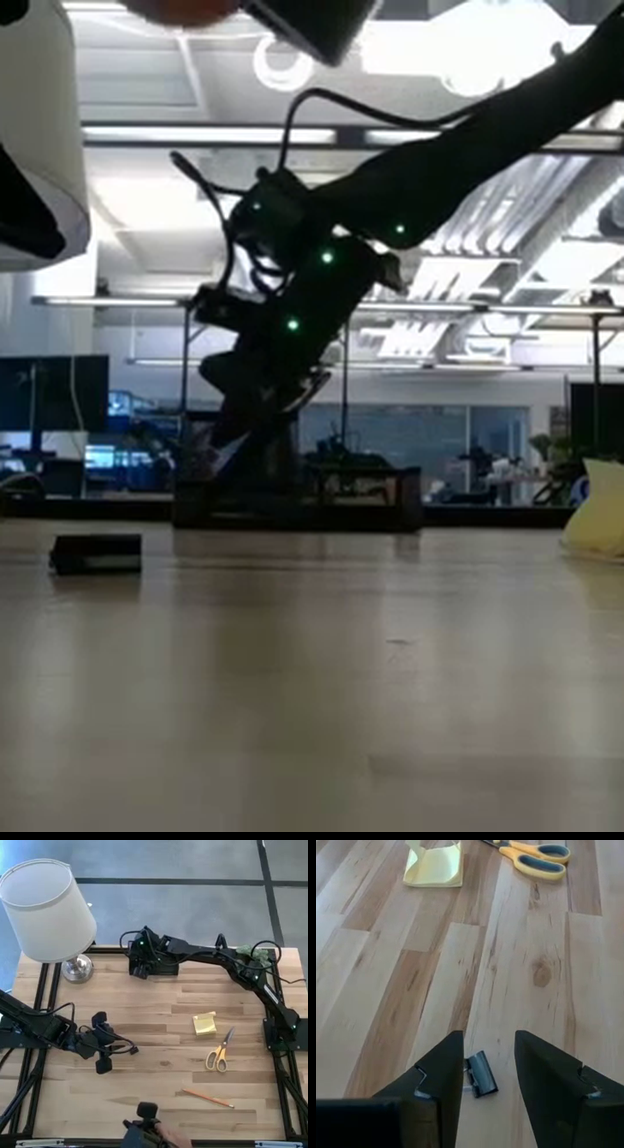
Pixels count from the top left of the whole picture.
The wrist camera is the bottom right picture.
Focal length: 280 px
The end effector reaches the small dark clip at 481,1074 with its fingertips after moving 0.000 m to the left, 0.086 m down and 0.100 m forward.
